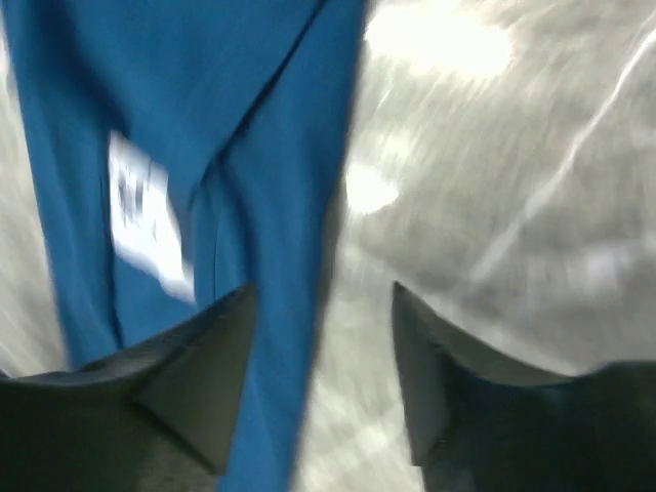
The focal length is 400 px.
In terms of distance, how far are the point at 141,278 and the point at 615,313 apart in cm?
25.8

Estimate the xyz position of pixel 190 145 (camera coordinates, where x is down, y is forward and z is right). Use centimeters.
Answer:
(-4.7, 18.9, -6.9)

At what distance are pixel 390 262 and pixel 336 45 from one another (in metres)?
0.081

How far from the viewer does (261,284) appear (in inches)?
7.92

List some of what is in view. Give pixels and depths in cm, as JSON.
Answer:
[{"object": "label", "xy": [145, 215], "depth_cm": 24.0}]

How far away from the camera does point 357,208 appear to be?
15.8 centimetres

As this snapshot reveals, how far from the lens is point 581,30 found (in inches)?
4.05

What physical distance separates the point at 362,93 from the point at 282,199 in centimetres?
5.6

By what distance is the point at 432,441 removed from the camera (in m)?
0.086

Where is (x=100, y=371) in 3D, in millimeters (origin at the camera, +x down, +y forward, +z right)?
(23, 70, -42)

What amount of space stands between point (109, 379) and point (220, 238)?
148mm

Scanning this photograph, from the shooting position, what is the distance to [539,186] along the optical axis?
12.0cm

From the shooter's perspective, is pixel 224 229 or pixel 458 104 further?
pixel 224 229

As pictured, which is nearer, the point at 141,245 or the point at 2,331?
the point at 141,245

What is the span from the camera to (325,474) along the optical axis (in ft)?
0.755

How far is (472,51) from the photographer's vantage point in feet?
0.388

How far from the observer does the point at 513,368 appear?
0.073 m

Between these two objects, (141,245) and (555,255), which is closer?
(555,255)
